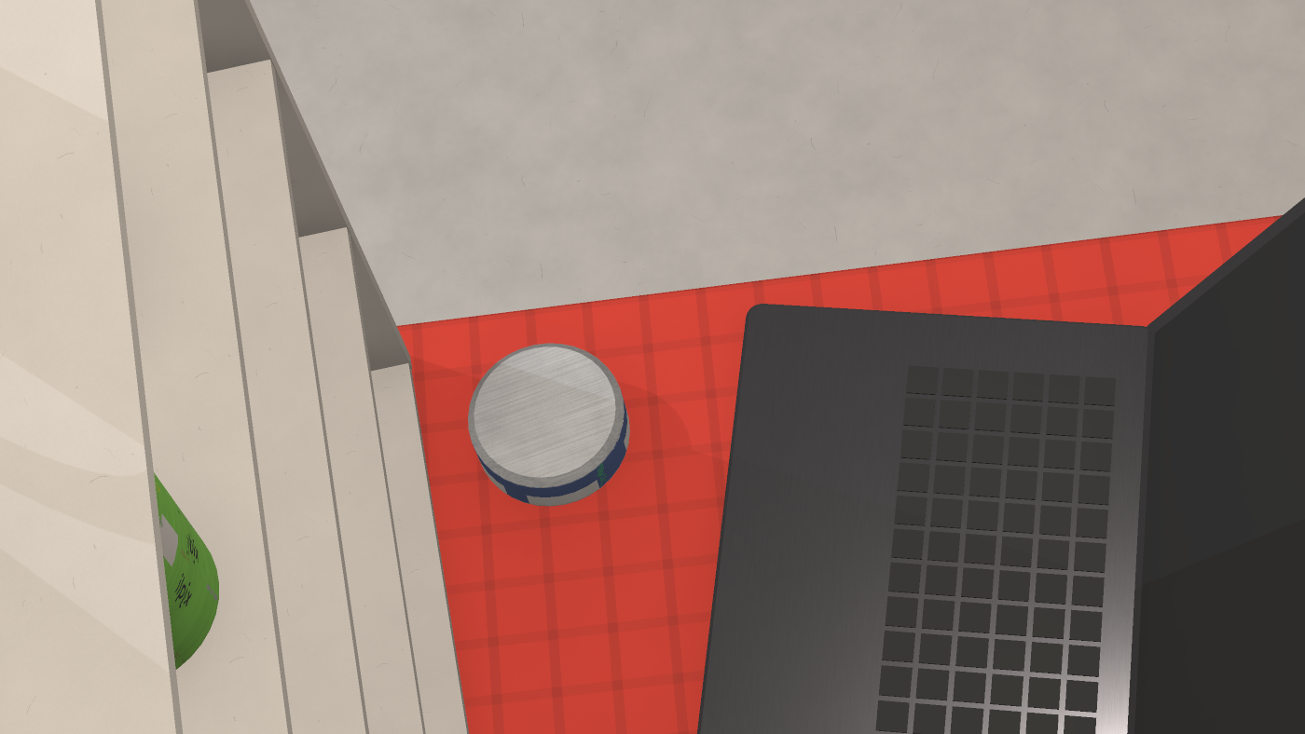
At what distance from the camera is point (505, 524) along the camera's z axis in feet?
4.963

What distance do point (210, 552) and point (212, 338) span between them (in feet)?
0.285

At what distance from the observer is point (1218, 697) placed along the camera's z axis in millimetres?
1323

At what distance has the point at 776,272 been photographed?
2.374 m

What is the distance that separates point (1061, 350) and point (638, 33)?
105.1cm

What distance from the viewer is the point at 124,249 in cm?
84.7

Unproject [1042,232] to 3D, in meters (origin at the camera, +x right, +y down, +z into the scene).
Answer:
(0.330, -0.114, 2.361)

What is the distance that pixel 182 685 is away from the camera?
95.9cm

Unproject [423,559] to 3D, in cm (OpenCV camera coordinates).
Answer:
(-12.3, 10.4, 150.0)

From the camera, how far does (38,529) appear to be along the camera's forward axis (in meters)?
0.808

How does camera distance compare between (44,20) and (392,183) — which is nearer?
(44,20)

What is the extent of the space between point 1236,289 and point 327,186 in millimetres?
458

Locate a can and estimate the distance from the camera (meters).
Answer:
[549, 424], 1.496 meters

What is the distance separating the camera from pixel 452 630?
4.887ft

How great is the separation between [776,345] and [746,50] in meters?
0.980

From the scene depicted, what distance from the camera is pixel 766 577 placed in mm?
1470

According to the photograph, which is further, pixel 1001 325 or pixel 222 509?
pixel 1001 325
